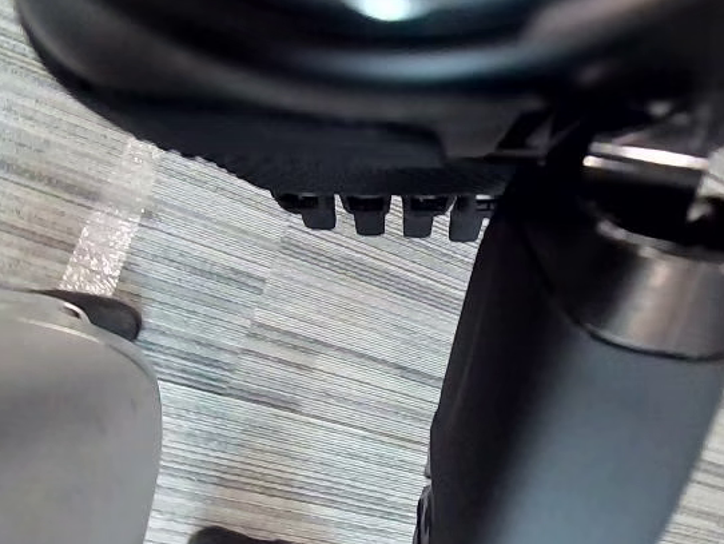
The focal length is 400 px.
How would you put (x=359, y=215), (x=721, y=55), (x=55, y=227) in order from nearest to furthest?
(x=721, y=55) < (x=359, y=215) < (x=55, y=227)

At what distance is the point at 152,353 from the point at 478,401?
51.8 centimetres

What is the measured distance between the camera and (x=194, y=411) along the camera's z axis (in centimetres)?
49.1

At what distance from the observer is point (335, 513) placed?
1.666 ft

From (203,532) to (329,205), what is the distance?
519 millimetres

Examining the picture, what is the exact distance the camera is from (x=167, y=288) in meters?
0.500

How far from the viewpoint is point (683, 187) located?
0.037m

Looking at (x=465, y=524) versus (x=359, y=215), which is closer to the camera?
(x=465, y=524)

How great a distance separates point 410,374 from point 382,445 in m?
0.100

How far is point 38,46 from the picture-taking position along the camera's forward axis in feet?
0.174

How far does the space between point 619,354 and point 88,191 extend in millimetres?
577

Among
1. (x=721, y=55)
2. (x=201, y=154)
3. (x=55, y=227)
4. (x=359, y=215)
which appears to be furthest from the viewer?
(x=55, y=227)

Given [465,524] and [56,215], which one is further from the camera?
[56,215]

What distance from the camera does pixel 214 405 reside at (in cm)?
49.6

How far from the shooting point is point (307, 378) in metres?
0.520

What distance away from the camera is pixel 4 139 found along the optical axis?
48.2 cm

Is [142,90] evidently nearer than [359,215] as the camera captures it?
Yes

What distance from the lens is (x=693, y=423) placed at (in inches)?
1.38

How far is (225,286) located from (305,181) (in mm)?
472

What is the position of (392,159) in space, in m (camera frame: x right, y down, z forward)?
(0.004, -0.016, 0.055)

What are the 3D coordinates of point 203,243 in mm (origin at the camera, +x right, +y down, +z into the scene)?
(-193, -34, 513)

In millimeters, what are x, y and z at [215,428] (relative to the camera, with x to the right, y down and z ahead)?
(-174, 187, 494)

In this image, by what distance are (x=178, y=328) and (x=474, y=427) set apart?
1.665 ft
